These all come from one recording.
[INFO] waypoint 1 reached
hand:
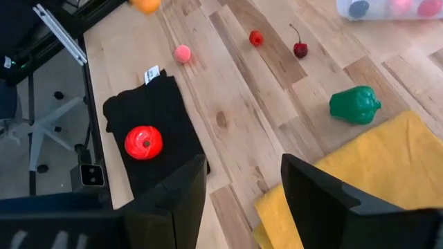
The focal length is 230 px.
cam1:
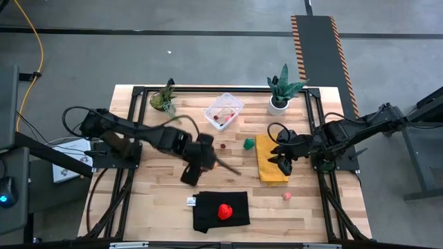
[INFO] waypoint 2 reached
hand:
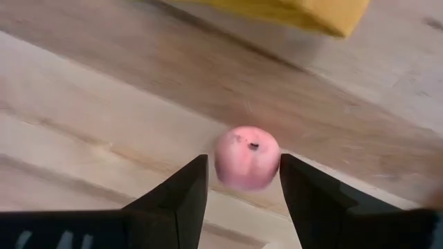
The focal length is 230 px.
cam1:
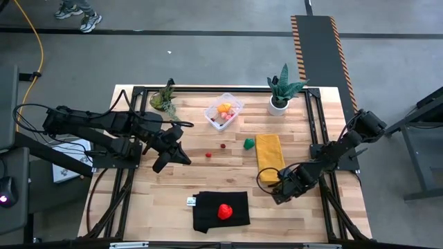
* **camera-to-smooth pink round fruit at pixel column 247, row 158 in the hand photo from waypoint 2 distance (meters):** 0.095
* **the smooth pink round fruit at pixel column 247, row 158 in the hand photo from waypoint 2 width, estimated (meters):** 0.029
